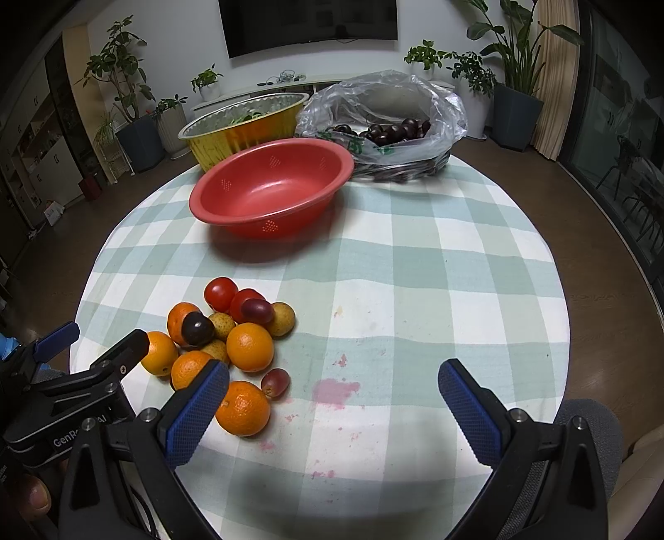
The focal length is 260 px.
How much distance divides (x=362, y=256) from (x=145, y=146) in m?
2.473

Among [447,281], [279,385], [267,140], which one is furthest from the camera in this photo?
[267,140]

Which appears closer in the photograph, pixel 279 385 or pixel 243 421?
pixel 243 421

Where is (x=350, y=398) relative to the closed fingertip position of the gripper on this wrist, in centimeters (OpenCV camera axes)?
(1.1, 4.2, 4.0)

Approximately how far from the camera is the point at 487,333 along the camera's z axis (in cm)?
18.7

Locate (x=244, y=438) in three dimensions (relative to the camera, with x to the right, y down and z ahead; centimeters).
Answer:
(-6.5, 10.9, 15.4)

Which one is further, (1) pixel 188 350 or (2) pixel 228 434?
(1) pixel 188 350

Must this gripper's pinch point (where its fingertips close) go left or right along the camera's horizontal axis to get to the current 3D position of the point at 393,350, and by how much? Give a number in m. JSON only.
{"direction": "right", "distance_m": 0.045}

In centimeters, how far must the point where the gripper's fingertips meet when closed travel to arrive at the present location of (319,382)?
5.9

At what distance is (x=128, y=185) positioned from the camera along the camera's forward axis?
164.4cm

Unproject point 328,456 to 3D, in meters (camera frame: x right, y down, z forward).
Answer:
(-0.003, 0.113, 0.144)

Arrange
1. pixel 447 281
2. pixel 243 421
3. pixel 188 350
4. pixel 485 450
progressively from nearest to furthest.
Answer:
pixel 485 450, pixel 243 421, pixel 188 350, pixel 447 281

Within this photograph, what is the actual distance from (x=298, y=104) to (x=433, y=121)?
0.666 ft

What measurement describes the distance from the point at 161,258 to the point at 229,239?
103mm

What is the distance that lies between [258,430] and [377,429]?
8.0 cm

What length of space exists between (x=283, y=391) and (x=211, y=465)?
85mm

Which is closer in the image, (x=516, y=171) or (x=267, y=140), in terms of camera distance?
(x=267, y=140)

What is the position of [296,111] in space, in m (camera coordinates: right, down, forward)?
(-0.057, -0.279, 0.330)

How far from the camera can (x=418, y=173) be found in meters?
0.320

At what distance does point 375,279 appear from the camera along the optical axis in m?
0.228

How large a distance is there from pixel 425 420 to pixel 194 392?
0.486 ft

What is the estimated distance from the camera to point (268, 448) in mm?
149

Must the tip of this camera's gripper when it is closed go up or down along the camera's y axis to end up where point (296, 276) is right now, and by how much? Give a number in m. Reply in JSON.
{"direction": "up", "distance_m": 0.048}

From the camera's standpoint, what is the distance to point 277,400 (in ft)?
0.561

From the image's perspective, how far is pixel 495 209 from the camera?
286mm

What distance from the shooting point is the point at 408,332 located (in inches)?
7.69

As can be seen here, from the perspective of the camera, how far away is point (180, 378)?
0.448 ft
